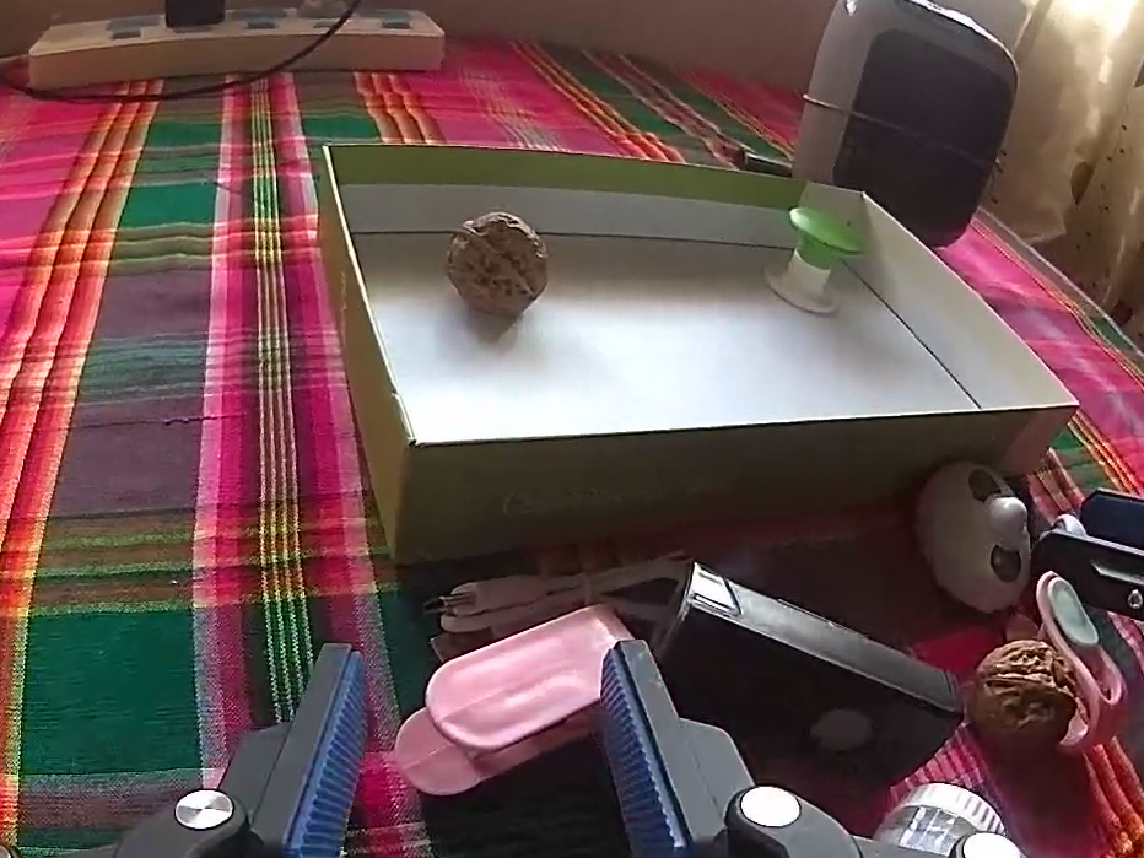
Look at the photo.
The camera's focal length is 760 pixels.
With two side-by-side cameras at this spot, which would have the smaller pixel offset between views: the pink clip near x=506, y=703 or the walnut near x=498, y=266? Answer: the walnut
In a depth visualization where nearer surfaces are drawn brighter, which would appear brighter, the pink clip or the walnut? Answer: the pink clip
